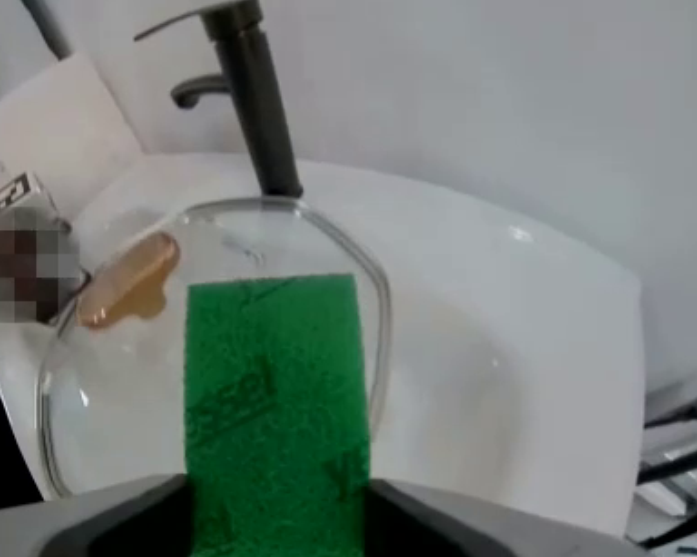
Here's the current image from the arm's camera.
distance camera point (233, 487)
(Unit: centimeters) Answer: roughly 7.7 cm
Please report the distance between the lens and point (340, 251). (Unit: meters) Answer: roughly 0.228 m
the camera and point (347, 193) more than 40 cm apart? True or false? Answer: false
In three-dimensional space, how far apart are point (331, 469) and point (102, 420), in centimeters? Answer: roughly 19.9 cm
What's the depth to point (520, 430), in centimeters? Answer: roughly 14.1 cm
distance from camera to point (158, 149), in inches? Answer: roughly 17.0 in
